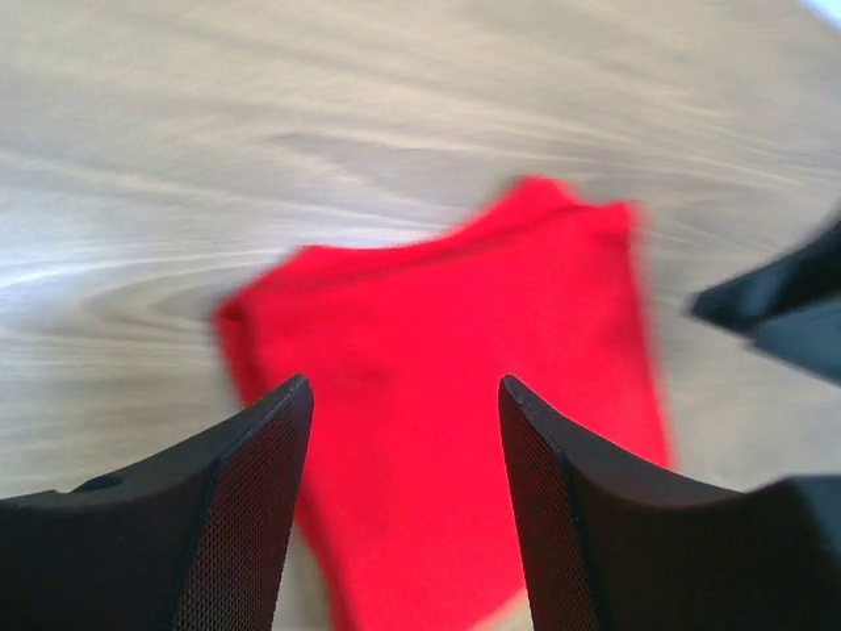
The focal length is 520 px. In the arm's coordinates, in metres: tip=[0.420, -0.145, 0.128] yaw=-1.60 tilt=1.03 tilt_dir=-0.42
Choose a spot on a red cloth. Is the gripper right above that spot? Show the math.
Red cloth: at (404, 335)
Where the gripper would land: (293, 372)
Error right in the image ≈ 0.058 m
Error up in the image ≈ 0.018 m
Image right, in the arm's axes = (cos(yaw), sin(yaw)) = (cos(-1.60), sin(-1.60)) = (-0.029, -1.000)
Image up, in the arm's axes = (-sin(yaw), cos(yaw)) = (1.000, -0.029)
Move = error right * image right + error up * image up = 0.058 * (-0.029, -1.000) + 0.018 * (1.000, -0.029) = (0.016, -0.059) m
Target = tip + move = (0.420, -0.145) + (0.016, -0.059) = (0.436, -0.204) m
Distance to move = sqrt(0.016^2 + (-0.059)^2) = 0.061 m
Lined up (within 0.02 m)? 0.061 >= 0.02, so no
